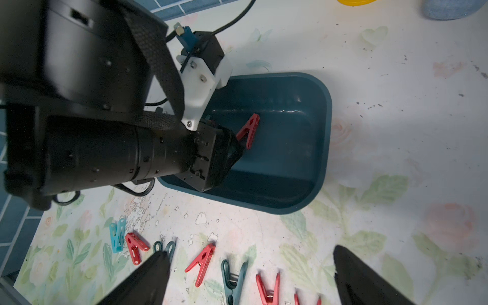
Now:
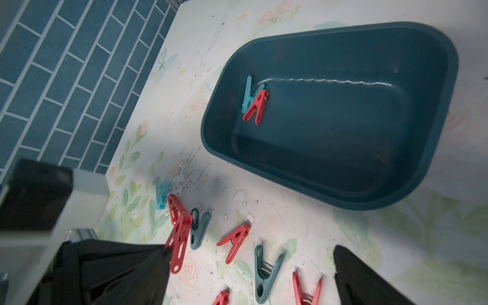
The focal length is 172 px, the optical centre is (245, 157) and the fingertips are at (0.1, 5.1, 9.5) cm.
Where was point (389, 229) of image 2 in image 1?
[318, 219]
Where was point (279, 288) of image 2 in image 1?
[247, 293]
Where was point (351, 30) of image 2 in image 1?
[266, 77]
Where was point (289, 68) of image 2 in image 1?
[228, 101]
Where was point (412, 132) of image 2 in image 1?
[320, 144]
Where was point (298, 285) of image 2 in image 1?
[262, 285]
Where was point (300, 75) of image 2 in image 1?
[237, 106]
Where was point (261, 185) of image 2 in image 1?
[219, 205]
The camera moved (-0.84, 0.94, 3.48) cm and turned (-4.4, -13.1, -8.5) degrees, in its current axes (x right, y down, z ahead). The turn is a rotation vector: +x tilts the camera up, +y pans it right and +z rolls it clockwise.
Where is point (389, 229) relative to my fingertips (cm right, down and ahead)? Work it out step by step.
Same point in image 1: (318, 219)
Lens distortion: small
Corrected for the turn = (318, 219) rotated by (4.4, 13.1, 8.5) degrees = (356, 225)
Parallax in x = 356 - 389 = -33 px
Pixels from centre = 356 - 245 = 111 px
Depth = (focal length * move right - pixels from centre * move ahead) / parallax = (172 * (-0.84) - 111 * 3.48) / (-33) = (-144.48 - 386.28) / (-33) = -530.76 / (-33) = 16.1 cm
Right of the camera: about 13.5 cm
Down from the camera: about 6.3 cm
Offset = (right, down, depth) - fingertips = (13.5, 6.3, 16.1) - (0.1, 5.1, 9.5) = (13.4, 1.2, 6.6) cm
If I closed now, would that point be between the fingertips? no
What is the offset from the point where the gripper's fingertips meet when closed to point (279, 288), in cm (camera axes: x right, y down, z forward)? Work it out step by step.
Same point in image 1: (247, 293)
Lens distortion: small, but non-square pixels can throw off triangulation
Estimated depth: about 20.4 cm
Right of the camera: about 4.0 cm
Down from the camera: about 14.5 cm
Offset = (right, down, depth) - fingertips = (4.0, 14.5, 20.4) - (0.1, 5.1, 9.5) = (3.9, 9.4, 10.9) cm
If I closed now, would that point be between the fingertips? no
